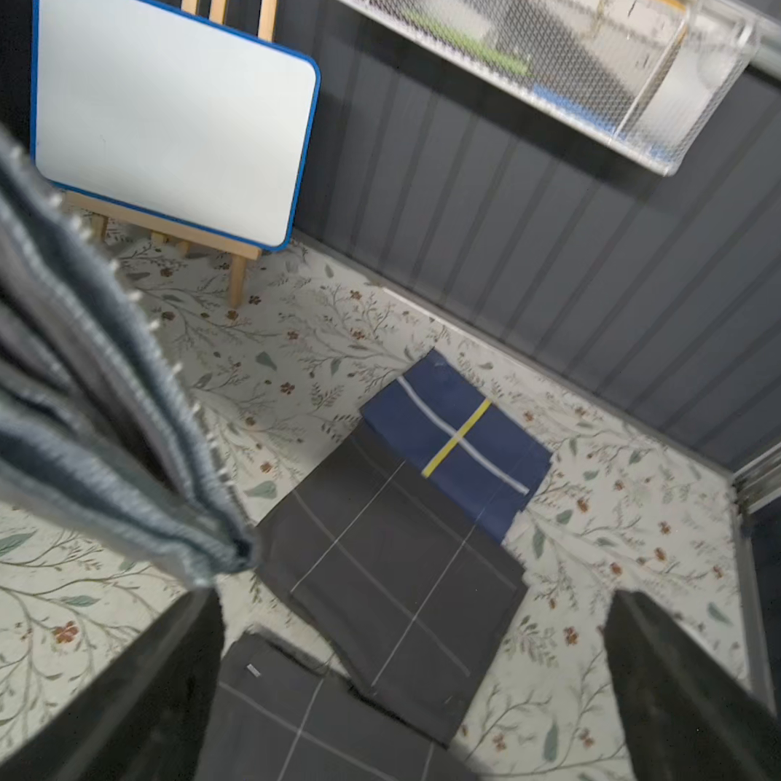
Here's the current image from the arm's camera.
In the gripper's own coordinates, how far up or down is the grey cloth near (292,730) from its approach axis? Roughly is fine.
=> down by 33 centimeters
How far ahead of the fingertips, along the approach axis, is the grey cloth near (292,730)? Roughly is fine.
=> 15 centimeters
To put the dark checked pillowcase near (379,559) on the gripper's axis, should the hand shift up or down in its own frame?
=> down
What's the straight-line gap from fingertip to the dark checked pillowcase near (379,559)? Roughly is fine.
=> 41 centimeters
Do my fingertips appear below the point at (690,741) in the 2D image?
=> no
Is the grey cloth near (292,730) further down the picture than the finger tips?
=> yes
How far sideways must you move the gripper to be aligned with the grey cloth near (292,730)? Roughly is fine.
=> left by 10 centimeters
